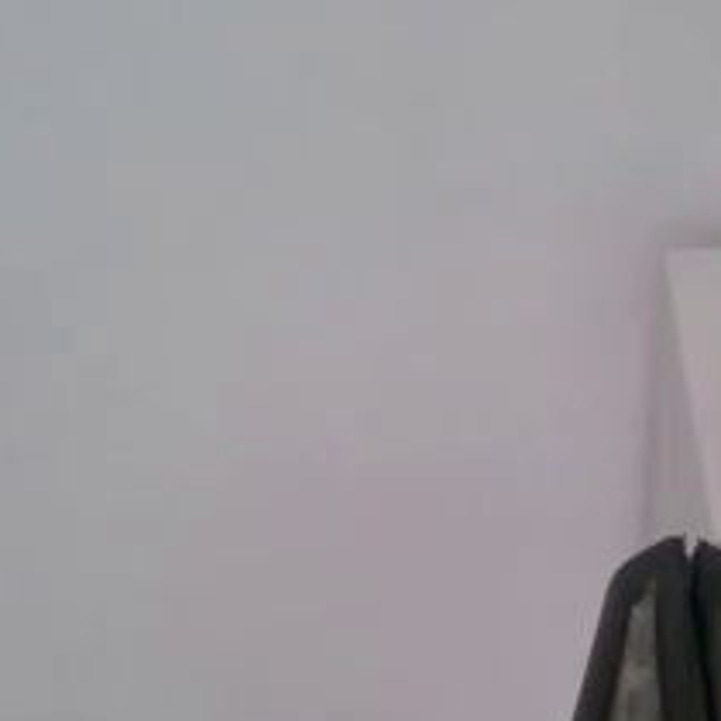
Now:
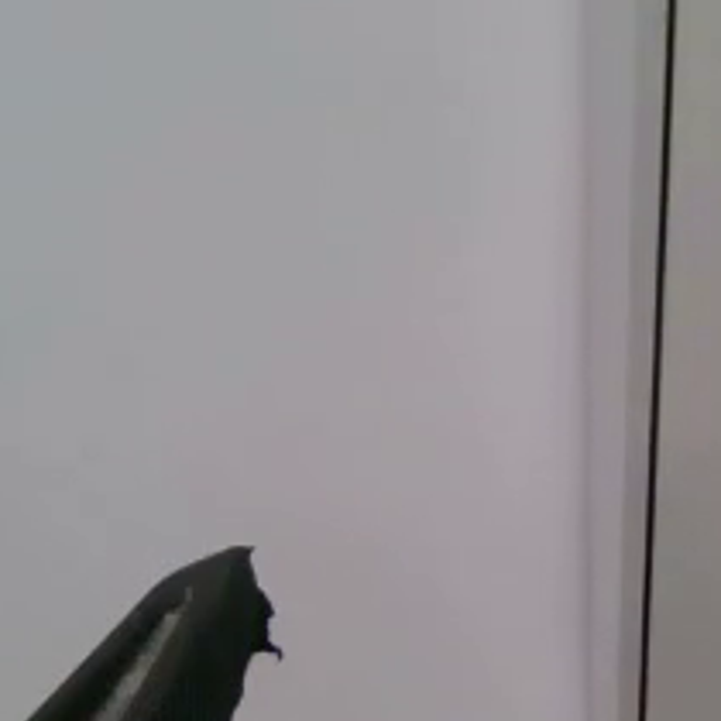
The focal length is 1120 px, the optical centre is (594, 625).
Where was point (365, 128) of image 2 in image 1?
[450, 512]
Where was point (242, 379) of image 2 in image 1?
[330, 695]
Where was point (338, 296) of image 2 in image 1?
[419, 636]
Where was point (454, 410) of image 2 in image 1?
[519, 719]
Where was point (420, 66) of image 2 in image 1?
[501, 467]
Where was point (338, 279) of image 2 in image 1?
[420, 623]
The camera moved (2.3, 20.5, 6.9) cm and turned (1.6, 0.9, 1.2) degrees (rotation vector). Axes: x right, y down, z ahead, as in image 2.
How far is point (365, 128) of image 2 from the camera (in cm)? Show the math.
In image 1: (450, 512)
Lens distortion: small
With the camera's turn undone = (450, 512) rotated by (-1.6, -0.9, -1.2) degrees = (430, 547)
Shift in y = 547 - 128 = 419 px
Pixels from centre = 547 - 625 = -78 px
Depth = (focal length * move down - pixels from centre * move ahead) / shift = (1120 * 20.5 - (-78) * 6.9) / 419 = (22960 - (-538.2)) / 419 = 23498.2 / 419 = 56.1 cm
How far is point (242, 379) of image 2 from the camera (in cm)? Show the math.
In image 1: (330, 695)
Lens distortion: small
With the camera's turn undone = (330, 695) rotated by (-1.6, -0.9, -1.2) degrees = (313, 733)
Shift in y = 733 - 379 = 354 px
Pixels from centre = 733 - 625 = 108 px
Depth = (focal length * move down - pixels from centre * move ahead) / shift = (1120 * 20.5 - 108 * 6.9) / 354 = (22960 - 745.2) / 354 = 22214.8 / 354 = 62.8 cm
